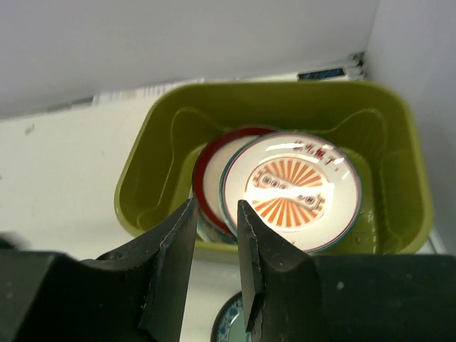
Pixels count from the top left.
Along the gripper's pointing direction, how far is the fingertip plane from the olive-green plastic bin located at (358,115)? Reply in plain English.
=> Along the gripper's pointing direction, the olive-green plastic bin located at (358,115) lies ahead of the fingertips by 27.4 centimetres.
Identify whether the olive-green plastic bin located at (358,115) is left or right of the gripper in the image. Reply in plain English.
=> Relative to the end effector, the olive-green plastic bin located at (358,115) falls on the right.
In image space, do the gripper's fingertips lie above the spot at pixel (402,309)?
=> Yes.
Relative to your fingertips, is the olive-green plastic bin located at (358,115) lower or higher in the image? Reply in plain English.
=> In the image, the olive-green plastic bin located at (358,115) appears higher than the fingertips.
